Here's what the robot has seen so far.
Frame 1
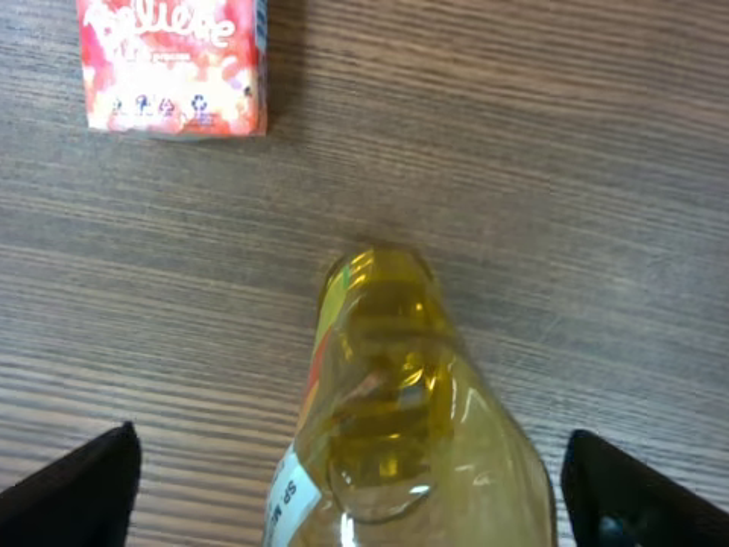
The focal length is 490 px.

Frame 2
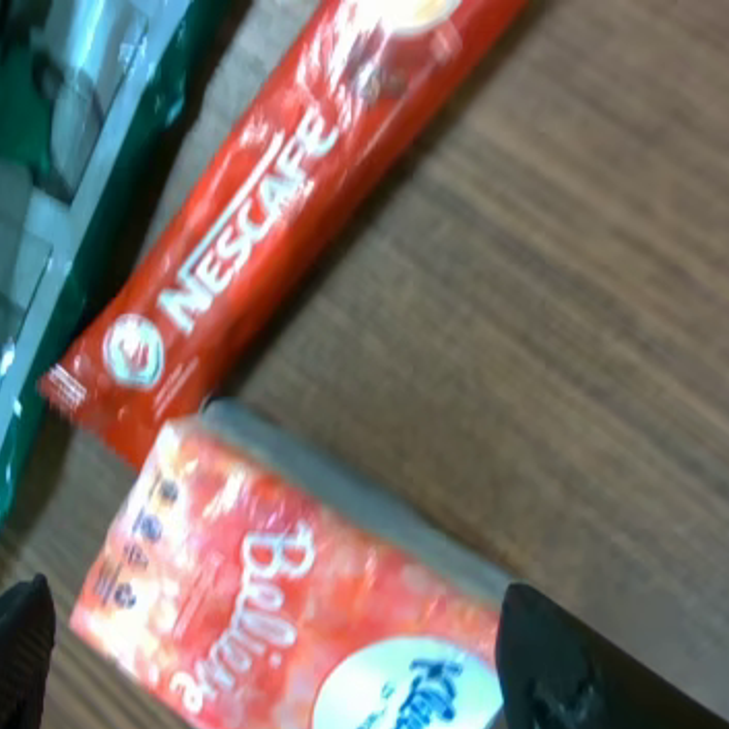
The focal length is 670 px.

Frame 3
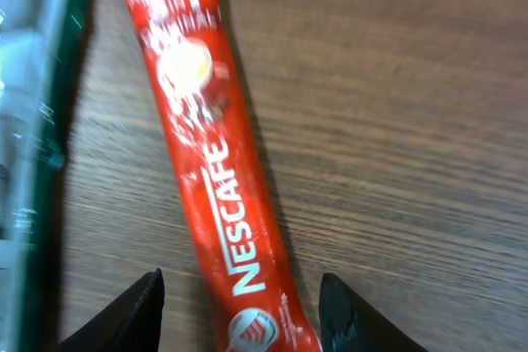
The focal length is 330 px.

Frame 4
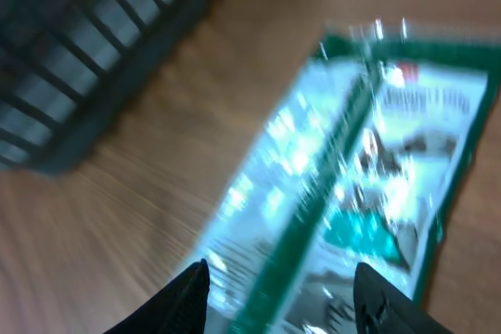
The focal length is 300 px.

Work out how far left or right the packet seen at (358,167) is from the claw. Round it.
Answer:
Right 5cm.
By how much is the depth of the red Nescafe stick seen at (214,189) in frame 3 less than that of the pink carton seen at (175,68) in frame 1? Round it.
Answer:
4cm.
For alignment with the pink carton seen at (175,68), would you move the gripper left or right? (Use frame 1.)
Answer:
Left.
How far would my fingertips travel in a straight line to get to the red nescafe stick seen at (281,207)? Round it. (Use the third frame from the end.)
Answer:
7cm.
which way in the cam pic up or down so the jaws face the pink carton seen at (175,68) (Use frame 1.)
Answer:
Up.
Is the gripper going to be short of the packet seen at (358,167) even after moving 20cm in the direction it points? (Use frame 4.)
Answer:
No.
